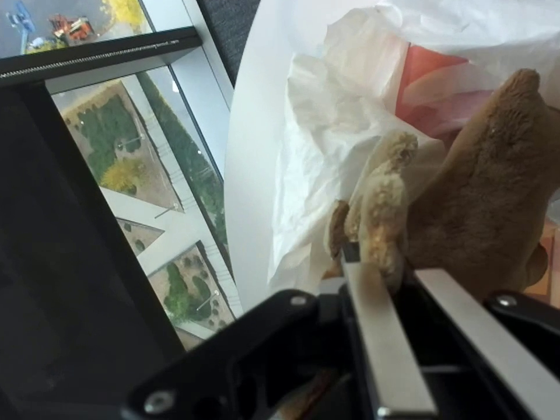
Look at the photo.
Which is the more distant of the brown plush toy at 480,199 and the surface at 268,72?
surface at 268,72
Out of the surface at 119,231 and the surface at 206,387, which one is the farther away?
surface at 119,231
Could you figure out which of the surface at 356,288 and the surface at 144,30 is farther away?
surface at 144,30
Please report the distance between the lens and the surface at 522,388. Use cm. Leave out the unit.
7.6
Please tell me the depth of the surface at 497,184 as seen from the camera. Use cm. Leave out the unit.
15.6
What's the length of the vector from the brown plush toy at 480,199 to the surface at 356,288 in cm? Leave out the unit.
6.7
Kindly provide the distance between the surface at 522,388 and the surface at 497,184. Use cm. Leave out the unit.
9.7
